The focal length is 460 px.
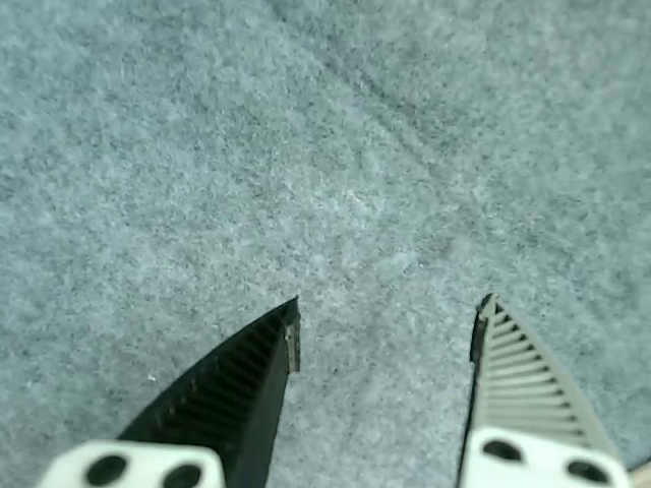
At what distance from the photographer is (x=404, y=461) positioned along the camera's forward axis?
0.166m

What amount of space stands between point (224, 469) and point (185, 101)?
0.103m

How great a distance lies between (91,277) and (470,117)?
0.129m

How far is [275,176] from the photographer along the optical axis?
142 millimetres

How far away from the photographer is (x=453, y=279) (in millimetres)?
151

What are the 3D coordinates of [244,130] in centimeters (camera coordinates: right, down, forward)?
(-2.4, -3.4, 13.9)

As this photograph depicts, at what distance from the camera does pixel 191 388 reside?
93 millimetres

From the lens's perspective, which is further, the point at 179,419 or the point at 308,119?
the point at 308,119

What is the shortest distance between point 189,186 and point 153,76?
33 millimetres

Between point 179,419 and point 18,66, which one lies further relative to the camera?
point 18,66

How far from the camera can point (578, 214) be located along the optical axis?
14.7cm

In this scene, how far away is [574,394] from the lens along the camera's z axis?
0.088m

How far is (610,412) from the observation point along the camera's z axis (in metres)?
0.164

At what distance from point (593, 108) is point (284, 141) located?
0.094 m

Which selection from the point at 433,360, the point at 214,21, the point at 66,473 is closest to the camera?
the point at 66,473

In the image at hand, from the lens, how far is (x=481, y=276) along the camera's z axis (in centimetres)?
15.1

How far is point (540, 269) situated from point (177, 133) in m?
0.123

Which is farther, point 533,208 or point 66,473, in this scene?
point 533,208

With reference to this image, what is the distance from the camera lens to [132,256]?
0.147 meters

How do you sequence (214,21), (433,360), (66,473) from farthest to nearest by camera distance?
(433,360)
(214,21)
(66,473)

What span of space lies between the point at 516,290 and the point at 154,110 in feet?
0.419

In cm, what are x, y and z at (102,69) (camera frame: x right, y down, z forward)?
(-6.4, -5.0, 13.4)

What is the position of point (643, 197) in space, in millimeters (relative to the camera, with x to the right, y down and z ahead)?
(101, -14, 146)
